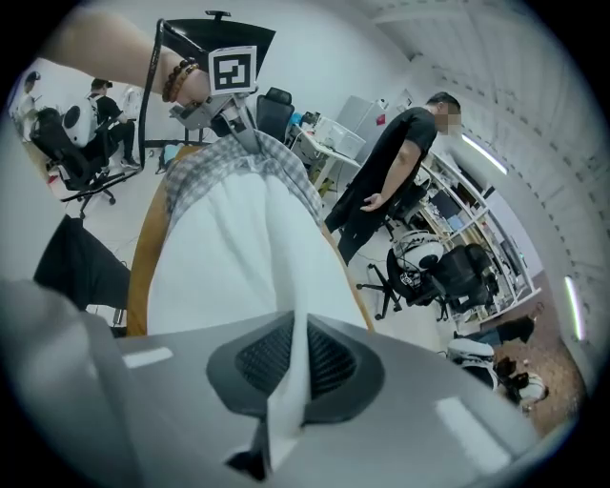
The estimated depth of the spot at pixel [356, 111] from the camera is 1.5m.
The spot at pixel [313, 118] is at a depth of 1.4m.
Of the spot at pixel [414, 208] and the spot at pixel [322, 134], the one farther from the camera is the spot at pixel [414, 208].
The spot at pixel [335, 132] sits 1.2m from the camera.
The distance between the lens and the spot at pixel [396, 217] is 1.9m.
The photo places the spot at pixel [343, 119] at a depth of 1.7m.
